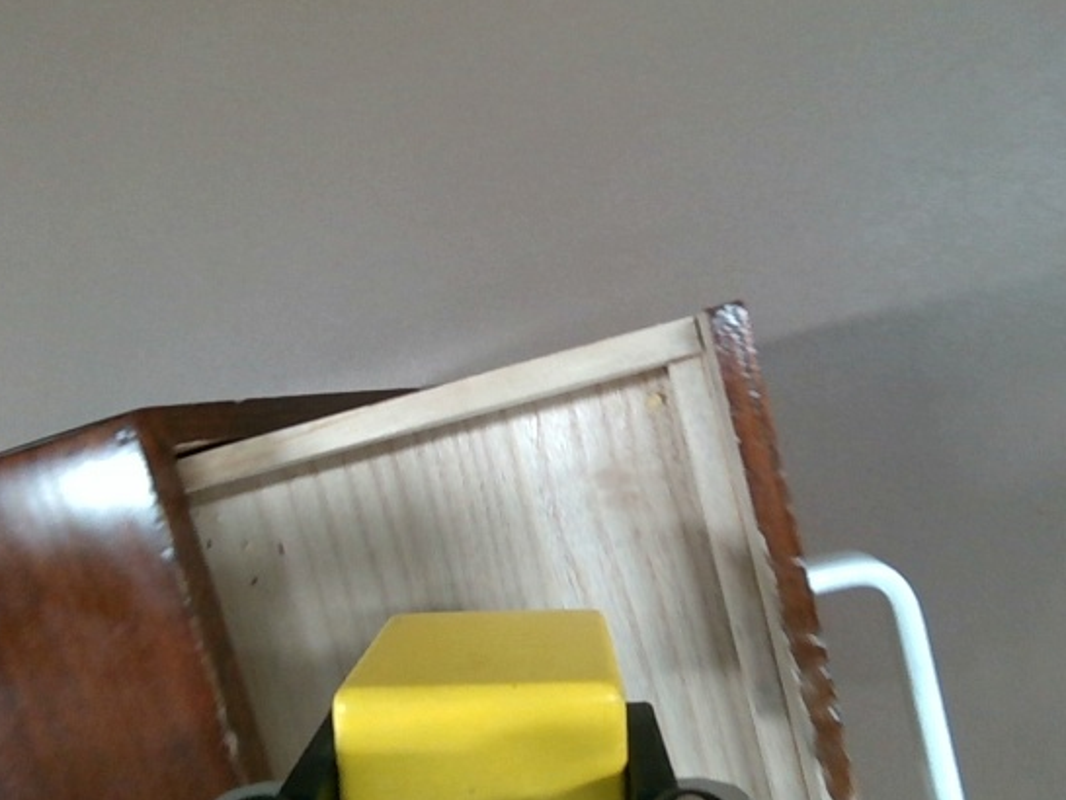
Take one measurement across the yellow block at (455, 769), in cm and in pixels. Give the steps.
Physical size ≈ 5.0 cm
Edges: (340, 769), (623, 769)
Size in pixels = 623 - 340 = 283 px
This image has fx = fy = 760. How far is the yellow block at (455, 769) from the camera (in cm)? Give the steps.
Distance from the camera = focal length * physical size / size in pixels = 760 * 5.0 / 283 = 13.4 cm
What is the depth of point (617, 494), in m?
0.21
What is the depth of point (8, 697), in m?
0.19
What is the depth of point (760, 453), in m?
0.19
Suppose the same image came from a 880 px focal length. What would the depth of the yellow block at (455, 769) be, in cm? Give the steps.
Distance from the camera = focal length * physical size / size in pixels = 880 * 5.0 / 283 = 15.5 cm
